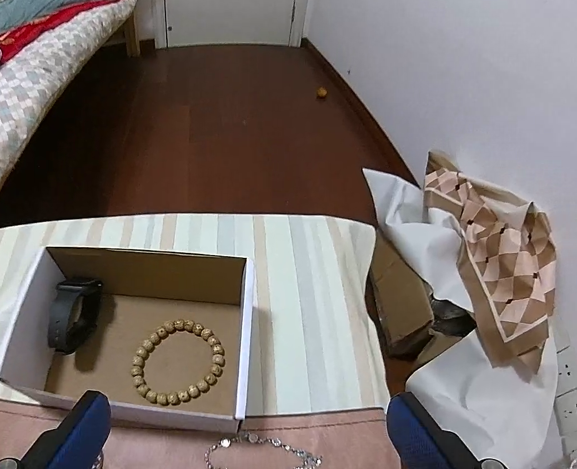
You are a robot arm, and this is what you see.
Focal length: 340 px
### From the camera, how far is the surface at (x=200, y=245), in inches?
about 13.4 inches

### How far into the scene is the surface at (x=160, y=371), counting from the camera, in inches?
about 9.8 inches

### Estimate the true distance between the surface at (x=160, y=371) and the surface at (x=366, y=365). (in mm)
about 179 millimeters

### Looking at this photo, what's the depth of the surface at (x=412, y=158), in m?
about 1.121 meters

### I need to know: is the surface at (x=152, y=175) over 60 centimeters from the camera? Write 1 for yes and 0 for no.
1

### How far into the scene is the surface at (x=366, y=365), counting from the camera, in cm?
about 28.4 centimeters

